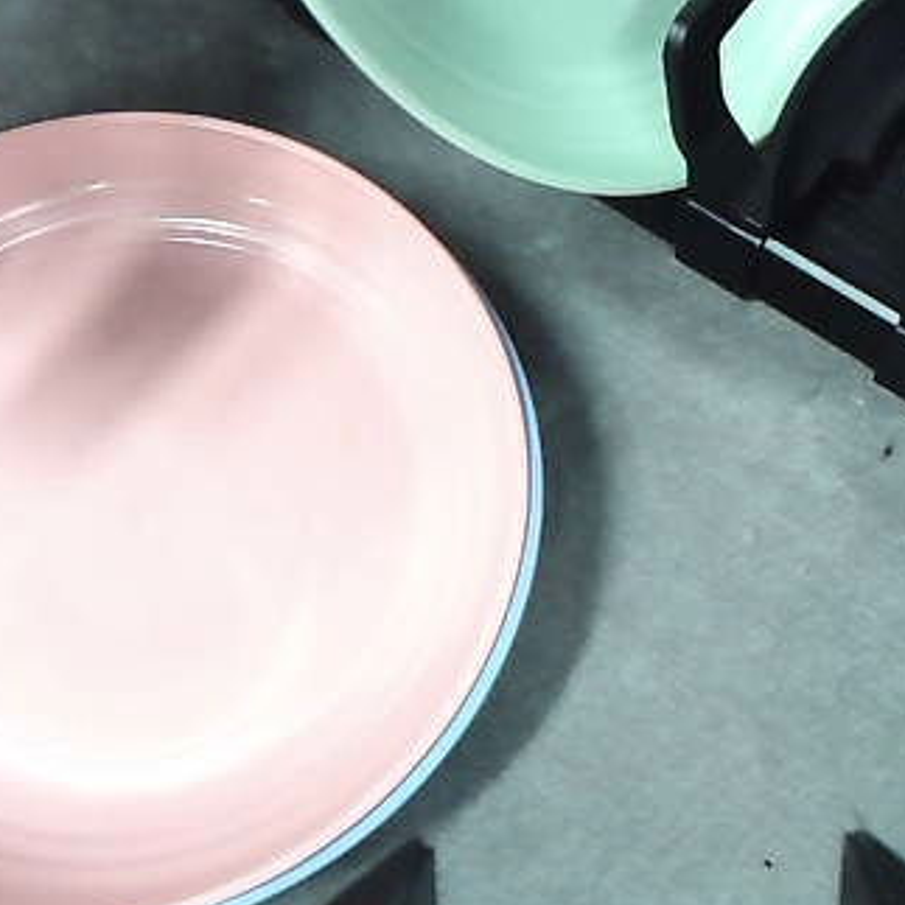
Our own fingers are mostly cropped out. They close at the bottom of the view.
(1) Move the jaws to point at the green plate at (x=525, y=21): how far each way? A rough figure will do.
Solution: 3 centimetres to the left / 9 centimetres up.
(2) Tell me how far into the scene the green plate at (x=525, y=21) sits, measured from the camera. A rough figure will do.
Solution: 30 centimetres.
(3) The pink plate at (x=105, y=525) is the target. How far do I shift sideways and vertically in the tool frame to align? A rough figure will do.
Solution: 13 centimetres to the left / 3 centimetres down.
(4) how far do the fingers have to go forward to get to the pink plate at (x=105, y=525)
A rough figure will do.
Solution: 20 centimetres.
